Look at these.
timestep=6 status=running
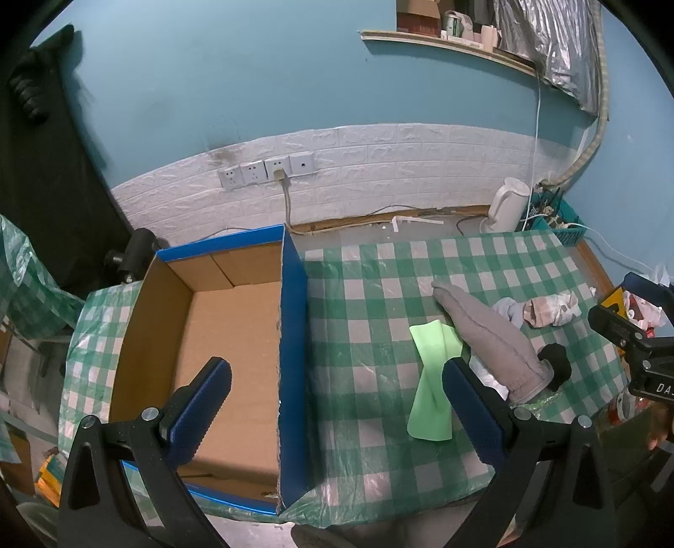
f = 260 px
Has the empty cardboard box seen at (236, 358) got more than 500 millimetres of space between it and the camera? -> No.
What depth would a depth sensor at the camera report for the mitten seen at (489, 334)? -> 262 millimetres.
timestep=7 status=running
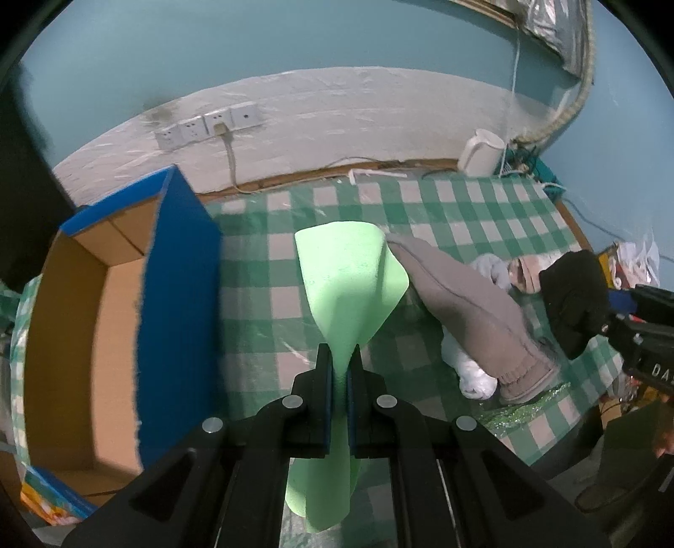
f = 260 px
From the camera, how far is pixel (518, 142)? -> 828 millimetres.
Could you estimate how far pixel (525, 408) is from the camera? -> 143 millimetres.
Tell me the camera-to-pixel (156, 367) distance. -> 125 millimetres.
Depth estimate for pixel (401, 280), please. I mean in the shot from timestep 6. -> 403 millimetres.
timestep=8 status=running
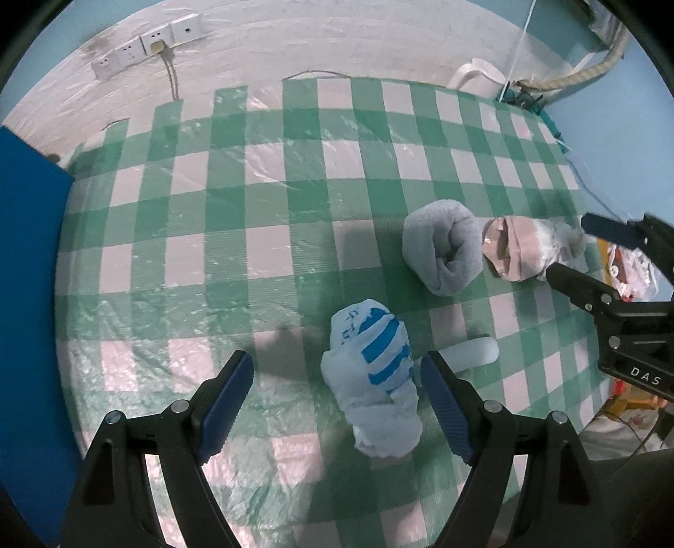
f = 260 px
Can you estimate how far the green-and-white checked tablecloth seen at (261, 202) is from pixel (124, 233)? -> 111 millimetres.
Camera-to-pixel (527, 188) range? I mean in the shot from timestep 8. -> 209 millimetres.
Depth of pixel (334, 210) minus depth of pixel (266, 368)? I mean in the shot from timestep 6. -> 648 millimetres.
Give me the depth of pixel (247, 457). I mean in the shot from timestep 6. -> 258 millimetres.
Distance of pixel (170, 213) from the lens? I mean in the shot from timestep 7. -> 167 millimetres.
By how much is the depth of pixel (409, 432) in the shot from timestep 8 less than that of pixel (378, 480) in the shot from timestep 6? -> 107 millimetres.
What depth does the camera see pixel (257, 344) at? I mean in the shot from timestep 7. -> 230 millimetres.
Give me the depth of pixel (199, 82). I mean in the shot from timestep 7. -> 472 millimetres.
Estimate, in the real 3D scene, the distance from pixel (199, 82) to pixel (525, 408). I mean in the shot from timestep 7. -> 894 millimetres.
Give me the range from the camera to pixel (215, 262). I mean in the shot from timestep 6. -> 353 millimetres.
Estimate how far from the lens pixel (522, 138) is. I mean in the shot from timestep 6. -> 720 millimetres.
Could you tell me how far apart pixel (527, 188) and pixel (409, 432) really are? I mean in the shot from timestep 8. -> 265 millimetres.
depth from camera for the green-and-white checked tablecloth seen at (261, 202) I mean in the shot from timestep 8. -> 169 millimetres.
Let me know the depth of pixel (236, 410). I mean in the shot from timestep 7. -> 195 millimetres.
